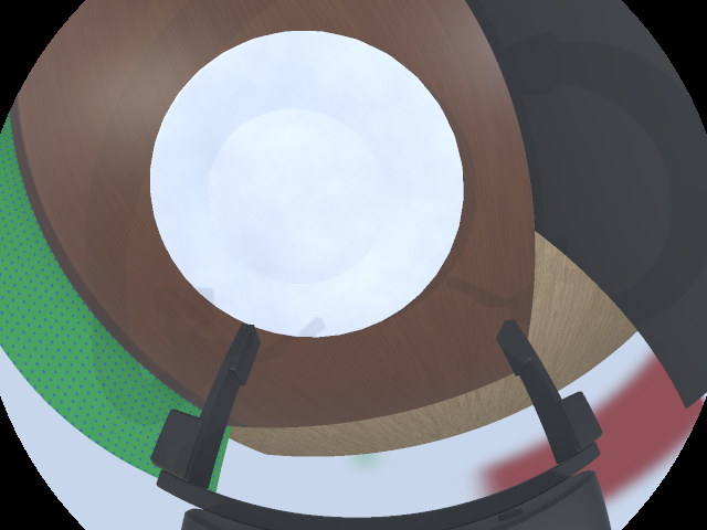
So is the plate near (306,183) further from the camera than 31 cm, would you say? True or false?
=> False
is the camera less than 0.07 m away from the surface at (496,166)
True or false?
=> False
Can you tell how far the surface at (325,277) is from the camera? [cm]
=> 21.6 cm
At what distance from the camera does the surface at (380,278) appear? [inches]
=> 8.2 in
